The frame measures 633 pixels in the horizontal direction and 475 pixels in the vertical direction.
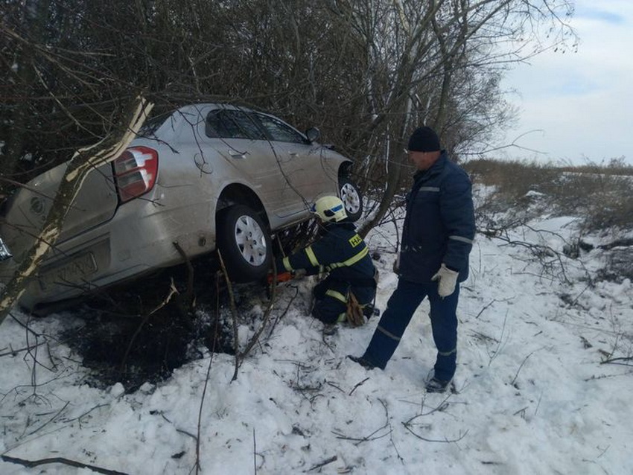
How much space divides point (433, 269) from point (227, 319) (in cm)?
178

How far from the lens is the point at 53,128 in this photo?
13.4 feet

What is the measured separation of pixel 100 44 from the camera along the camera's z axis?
235 inches

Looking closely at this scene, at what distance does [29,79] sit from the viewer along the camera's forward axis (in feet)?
14.2

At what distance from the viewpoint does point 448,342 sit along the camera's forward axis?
343cm

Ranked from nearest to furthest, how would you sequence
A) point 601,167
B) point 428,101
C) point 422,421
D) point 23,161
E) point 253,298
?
point 422,421, point 253,298, point 23,161, point 428,101, point 601,167

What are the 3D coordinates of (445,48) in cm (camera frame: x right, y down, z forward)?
(179, -261, 628)

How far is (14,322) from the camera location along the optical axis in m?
3.54

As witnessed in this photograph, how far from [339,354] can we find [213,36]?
5343 mm

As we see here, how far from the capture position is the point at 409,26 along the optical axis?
6605 millimetres

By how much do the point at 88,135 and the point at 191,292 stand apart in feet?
9.79

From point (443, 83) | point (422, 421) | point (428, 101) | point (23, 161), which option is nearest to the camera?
point (422, 421)

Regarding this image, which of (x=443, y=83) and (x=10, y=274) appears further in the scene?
(x=443, y=83)

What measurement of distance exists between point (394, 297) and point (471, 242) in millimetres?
796

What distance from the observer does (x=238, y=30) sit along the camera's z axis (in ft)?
23.0

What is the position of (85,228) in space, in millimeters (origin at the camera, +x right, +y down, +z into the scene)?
(-1688, -68, 3314)

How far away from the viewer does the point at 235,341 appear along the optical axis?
3.30 m

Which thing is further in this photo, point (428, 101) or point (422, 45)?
point (428, 101)

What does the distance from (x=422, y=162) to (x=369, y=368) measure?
5.42ft

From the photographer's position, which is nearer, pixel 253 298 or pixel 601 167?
pixel 253 298

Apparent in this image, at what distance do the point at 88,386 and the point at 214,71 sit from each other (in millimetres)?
5240

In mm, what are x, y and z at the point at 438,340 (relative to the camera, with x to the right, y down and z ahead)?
(928, 786, 3459)

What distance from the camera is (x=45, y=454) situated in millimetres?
2400
